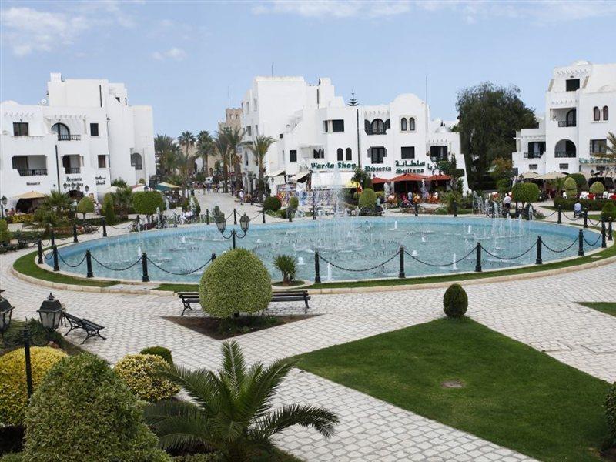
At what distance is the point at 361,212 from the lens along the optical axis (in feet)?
133

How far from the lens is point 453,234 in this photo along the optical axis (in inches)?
1246

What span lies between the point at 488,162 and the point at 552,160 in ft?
40.3

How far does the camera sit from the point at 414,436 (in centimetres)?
861

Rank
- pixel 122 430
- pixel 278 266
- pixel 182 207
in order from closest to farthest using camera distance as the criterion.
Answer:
pixel 122 430
pixel 278 266
pixel 182 207

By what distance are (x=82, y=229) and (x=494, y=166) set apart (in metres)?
38.3

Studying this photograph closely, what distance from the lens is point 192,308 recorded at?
647 inches

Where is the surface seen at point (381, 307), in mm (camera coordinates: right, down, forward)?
(1767, 1841, 15766)

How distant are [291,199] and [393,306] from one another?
87.5 ft

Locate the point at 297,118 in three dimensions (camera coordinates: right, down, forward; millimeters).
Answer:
(-949, -10301, 59906)

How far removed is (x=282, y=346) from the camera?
1281 centimetres

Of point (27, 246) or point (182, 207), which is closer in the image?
point (27, 246)

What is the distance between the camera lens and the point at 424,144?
2154 inches

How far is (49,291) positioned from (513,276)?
1362cm

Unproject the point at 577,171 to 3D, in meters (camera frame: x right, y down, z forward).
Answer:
(20.18, -4.47, 49.19)

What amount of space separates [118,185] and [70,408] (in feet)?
160

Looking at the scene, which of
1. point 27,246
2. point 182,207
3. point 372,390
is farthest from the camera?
point 182,207

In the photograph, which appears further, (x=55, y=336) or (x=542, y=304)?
(x=542, y=304)

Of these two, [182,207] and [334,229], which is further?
[182,207]

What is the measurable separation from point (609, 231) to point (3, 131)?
40412 mm

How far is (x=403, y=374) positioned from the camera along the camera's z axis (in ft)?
35.8

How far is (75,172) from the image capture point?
161 ft

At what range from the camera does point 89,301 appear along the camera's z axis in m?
17.9
